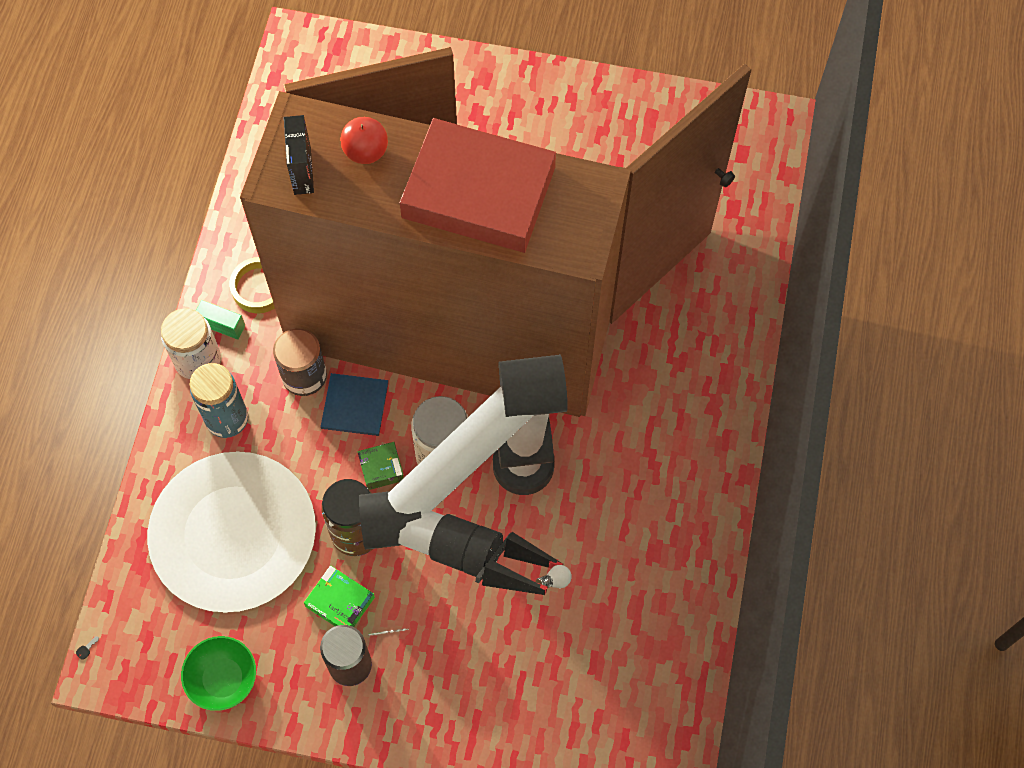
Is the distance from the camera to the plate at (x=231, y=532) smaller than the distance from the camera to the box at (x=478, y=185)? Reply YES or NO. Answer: NO.
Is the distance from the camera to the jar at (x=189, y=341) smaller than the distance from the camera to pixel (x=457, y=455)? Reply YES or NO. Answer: NO.
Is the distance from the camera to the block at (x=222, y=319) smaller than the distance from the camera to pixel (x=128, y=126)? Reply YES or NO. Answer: YES.
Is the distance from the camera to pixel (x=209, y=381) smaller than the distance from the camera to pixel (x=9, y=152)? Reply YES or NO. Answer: YES.
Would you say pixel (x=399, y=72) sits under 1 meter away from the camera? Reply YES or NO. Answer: NO.
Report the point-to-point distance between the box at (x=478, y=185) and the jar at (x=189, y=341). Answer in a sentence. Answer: It comes to 0.62 meters.
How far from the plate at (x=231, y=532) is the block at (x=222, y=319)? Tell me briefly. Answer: Looks like 0.35 meters.
